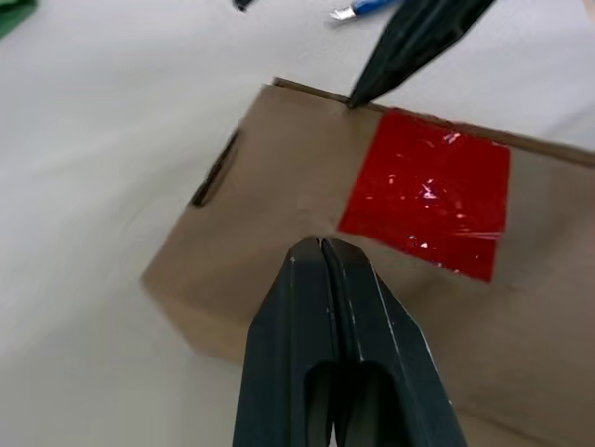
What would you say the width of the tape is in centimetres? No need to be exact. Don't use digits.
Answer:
Four centimetres.
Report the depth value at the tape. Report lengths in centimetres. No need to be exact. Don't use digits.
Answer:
Eleven centimetres.
